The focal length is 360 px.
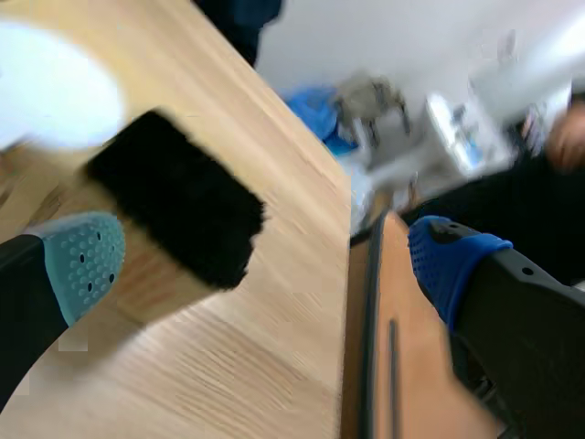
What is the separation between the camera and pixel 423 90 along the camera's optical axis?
2.43 metres

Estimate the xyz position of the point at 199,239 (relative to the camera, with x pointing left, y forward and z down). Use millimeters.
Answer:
(53, 191, 12)

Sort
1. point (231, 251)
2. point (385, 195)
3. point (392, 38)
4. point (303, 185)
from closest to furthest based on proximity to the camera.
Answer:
point (231, 251)
point (303, 185)
point (392, 38)
point (385, 195)

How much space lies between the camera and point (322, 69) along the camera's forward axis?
6.324 feet

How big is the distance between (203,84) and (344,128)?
192.1 cm

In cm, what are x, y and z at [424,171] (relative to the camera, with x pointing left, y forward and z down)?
(-82.9, 233.5, -30.1)

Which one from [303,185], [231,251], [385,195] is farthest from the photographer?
[385,195]

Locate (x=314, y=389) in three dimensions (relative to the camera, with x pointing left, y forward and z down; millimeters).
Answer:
(-18, 386, 186)

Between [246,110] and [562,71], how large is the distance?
102.95 inches

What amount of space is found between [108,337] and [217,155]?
0.24 metres

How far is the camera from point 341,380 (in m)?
0.43

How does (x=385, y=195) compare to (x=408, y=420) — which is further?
(x=385, y=195)

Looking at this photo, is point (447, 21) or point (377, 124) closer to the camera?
point (447, 21)

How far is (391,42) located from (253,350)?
6.530 feet

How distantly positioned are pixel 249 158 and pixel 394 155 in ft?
7.33

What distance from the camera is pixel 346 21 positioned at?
164.6 cm

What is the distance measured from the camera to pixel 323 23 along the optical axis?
160.5 cm

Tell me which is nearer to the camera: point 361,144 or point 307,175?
point 307,175

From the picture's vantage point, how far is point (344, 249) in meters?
0.56

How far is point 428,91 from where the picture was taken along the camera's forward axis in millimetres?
2422

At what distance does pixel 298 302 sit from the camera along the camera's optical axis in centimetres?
42.2

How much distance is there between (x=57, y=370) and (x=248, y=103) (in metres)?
0.41

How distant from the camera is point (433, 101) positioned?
2.18 metres
